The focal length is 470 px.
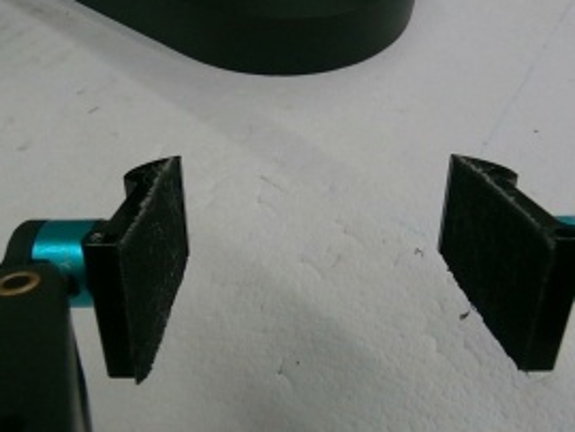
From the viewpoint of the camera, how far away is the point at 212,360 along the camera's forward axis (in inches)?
5.34

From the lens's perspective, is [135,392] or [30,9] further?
[30,9]

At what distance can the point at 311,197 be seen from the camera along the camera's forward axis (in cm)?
17.4

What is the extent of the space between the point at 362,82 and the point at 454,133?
0.160 ft

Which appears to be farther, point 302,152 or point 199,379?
point 302,152

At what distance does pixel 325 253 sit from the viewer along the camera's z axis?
16.0cm

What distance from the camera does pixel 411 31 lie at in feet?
0.801

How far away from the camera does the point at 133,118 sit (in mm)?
197

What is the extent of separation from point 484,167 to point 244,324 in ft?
0.271

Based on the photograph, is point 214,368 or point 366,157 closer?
point 214,368

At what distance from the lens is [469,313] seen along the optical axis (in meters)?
0.148

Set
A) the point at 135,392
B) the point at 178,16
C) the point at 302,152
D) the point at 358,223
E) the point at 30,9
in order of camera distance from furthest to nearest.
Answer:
the point at 30,9, the point at 178,16, the point at 302,152, the point at 358,223, the point at 135,392

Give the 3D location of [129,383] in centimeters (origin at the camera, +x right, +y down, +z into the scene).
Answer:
(-4.5, 4.8, 13.1)

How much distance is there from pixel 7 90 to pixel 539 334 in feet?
0.737

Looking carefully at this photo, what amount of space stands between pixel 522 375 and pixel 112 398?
11.8 centimetres

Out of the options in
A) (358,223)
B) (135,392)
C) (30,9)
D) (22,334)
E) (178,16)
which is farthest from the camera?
(30,9)

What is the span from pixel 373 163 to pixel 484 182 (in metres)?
0.094

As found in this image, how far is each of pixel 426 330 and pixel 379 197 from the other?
53mm

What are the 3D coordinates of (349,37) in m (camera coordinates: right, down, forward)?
(0.028, -0.080, 0.210)

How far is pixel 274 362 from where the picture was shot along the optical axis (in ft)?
0.446

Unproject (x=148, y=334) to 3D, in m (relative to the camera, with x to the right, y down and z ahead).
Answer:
(-0.025, 0.022, 0.085)

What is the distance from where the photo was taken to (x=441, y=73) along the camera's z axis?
0.733 feet

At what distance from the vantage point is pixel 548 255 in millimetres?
75
